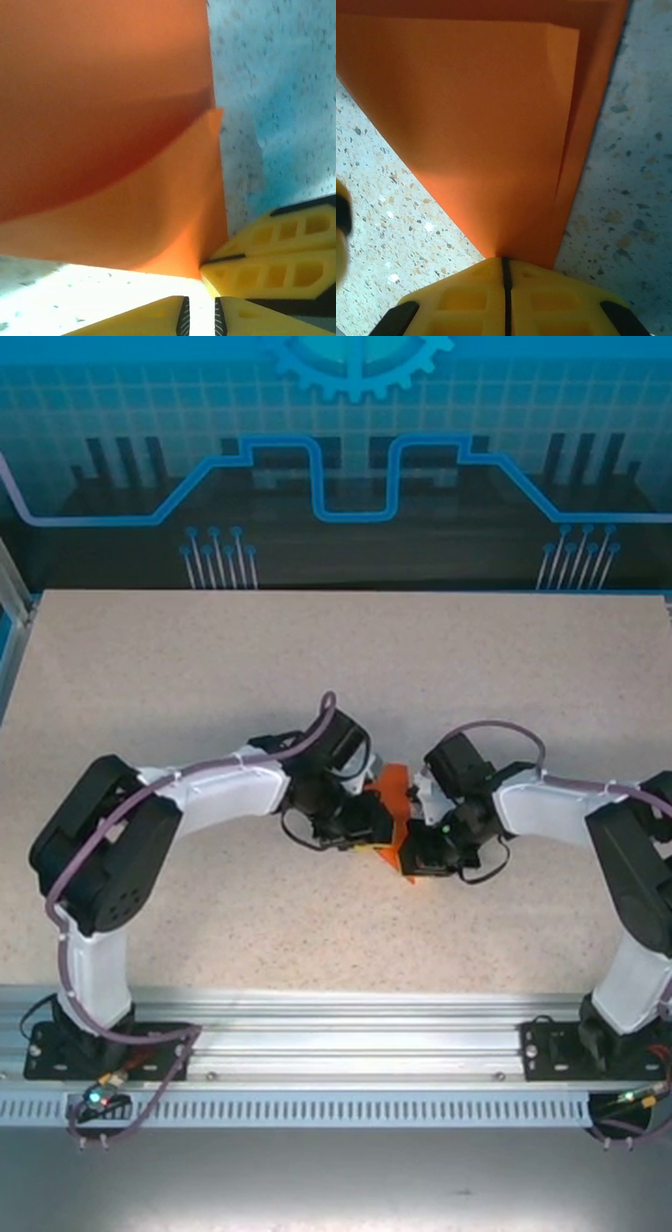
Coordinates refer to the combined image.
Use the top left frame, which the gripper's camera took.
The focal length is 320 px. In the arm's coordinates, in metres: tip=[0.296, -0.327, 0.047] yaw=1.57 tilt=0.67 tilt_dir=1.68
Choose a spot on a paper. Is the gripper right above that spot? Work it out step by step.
Paper: at (101, 162)
Spot straight below the gripper: (147, 258)
Offset right in the picture ≈ -0.012 m
Offset up in the picture ≈ 0.040 m
Picture right, in the arm's axes = (cos(yaw), sin(yaw)) = (cos(1.57), sin(1.57)) = (0.001, 1.000)
Picture up, in the arm's axes = (-sin(yaw), cos(yaw)) = (-1.000, 0.001)
Move = offset right × picture right + offset up × picture up = -0.012 × (0.001, 1.000) + 0.040 × (-1.000, 0.001) = (-0.040, -0.012) m
Target = tip + move = (0.296, -0.327) + (-0.040, -0.012) = (0.256, -0.339) m
Distance to move = √((-0.040)² + (-0.012)²) = 0.042 m
Lined up (within 0.02 m)? 0.042 ≥ 0.02, so no
